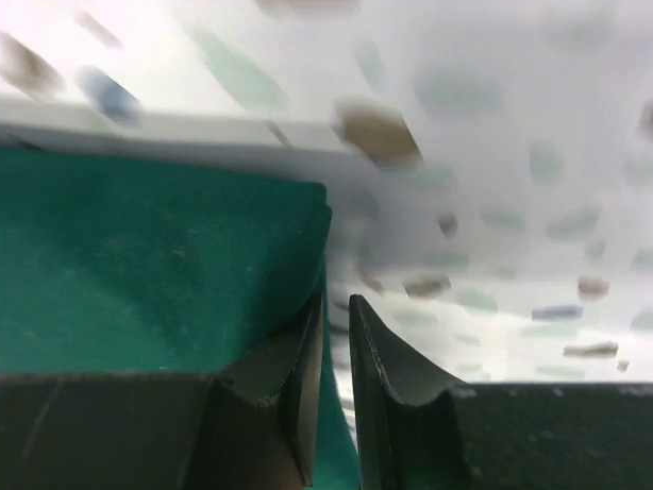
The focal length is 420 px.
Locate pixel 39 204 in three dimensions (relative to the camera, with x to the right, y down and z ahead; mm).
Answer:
(-86, -12, 127)

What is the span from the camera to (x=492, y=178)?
97 mm

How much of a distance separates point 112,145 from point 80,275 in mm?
43

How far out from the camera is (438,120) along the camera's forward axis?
8.8cm

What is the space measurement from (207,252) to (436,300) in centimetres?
8.4

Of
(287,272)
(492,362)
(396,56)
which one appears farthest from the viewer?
(492,362)

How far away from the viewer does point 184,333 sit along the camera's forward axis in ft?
0.45

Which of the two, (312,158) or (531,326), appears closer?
(312,158)

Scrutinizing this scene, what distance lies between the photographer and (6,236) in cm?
13.0

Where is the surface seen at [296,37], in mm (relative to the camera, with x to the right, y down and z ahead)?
(-6, -40, 80)

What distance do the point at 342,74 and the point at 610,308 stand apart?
0.372 ft

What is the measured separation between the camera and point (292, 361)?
0.282ft

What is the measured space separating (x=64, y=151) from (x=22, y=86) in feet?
0.08

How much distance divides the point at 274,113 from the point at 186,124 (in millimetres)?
26

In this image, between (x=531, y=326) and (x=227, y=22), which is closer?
(x=227, y=22)

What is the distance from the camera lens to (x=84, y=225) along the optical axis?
12.6 cm

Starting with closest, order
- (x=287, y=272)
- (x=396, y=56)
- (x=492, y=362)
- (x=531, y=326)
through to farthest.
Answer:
(x=396, y=56) → (x=287, y=272) → (x=531, y=326) → (x=492, y=362)

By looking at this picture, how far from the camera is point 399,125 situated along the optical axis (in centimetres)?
9.2

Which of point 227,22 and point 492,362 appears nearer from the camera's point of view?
point 227,22

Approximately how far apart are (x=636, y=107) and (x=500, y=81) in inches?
0.98

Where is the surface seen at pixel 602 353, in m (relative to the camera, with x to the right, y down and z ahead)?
(0.107, 0.042, 0.157)

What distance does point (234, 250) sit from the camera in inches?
4.73

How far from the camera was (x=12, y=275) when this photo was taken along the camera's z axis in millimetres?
137
